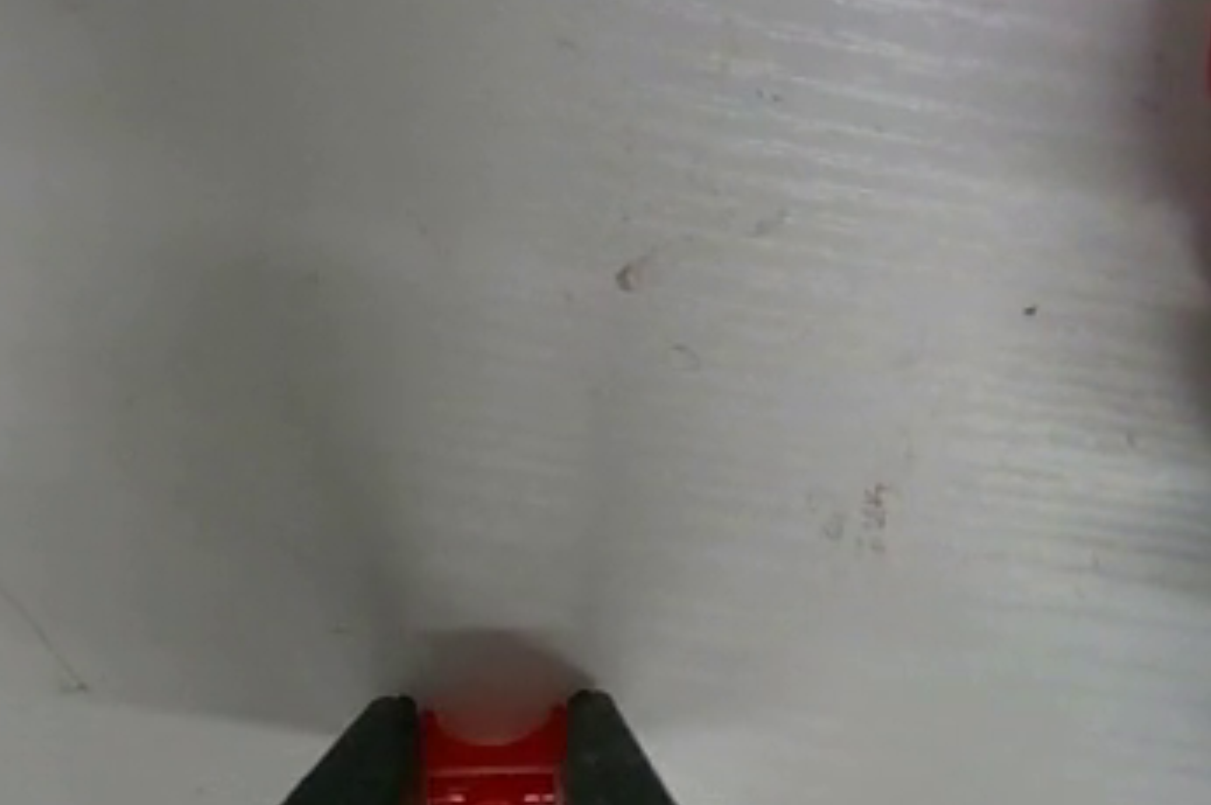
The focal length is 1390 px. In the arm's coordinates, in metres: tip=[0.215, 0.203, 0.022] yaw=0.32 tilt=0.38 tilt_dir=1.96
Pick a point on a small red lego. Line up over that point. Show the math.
Small red lego: pixel (488, 789)
Going straight down, the gripper lands at: (498, 711)
Offset right in the image ≈ -0.001 m
Offset up in the image ≈ -0.007 m
Image right, in the arm's axes = (cos(yaw), sin(yaw)) = (cos(0.32), sin(0.32)) = (0.949, 0.315)
Image up, in the arm's axes = (-sin(yaw), cos(yaw)) = (-0.315, 0.949)
Move = offset right * image right + offset up * image up = -0.001 * (0.949, 0.315) + (-0.007) * (-0.315, 0.949) = (0.001, -0.007) m
New position = tip + move = (0.215, 0.203) + (0.001, -0.007) = (0.216, 0.196) m
Distance to move = sqrt(0.001^2 + (-0.007)^2) = 0.007 m
Lined up to begin with (within 0.02 m)? 0.007 < 0.02, so yes
